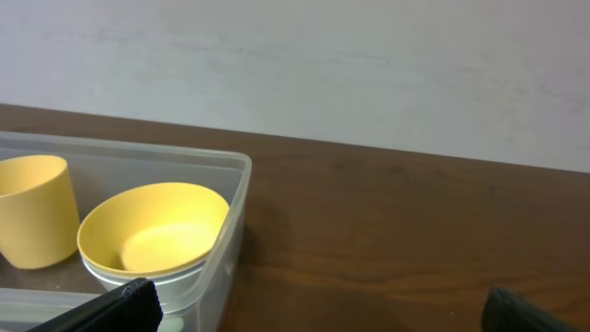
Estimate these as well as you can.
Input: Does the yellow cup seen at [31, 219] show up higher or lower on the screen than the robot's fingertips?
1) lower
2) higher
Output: 2) higher
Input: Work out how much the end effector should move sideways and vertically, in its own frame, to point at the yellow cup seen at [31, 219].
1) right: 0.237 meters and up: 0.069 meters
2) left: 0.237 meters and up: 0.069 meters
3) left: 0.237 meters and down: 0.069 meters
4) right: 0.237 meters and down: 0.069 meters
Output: 3) left: 0.237 meters and down: 0.069 meters
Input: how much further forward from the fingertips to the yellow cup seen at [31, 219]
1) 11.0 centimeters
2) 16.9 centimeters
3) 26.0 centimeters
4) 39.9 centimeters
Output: 2) 16.9 centimeters
